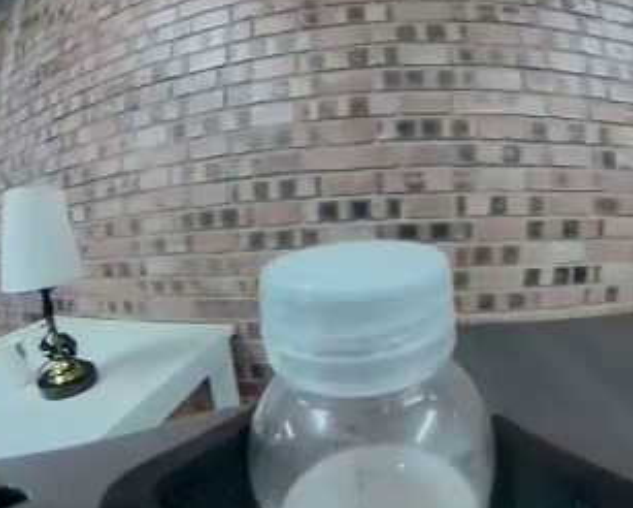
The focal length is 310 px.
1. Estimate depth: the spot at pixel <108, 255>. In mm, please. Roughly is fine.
922 millimetres
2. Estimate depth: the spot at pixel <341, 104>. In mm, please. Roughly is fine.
696 millimetres
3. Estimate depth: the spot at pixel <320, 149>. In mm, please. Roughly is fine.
724 millimetres
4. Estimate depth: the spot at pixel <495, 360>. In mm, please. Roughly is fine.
510 millimetres
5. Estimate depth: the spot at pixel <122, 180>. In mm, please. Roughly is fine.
871 millimetres
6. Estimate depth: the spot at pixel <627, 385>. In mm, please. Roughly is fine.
331 millimetres
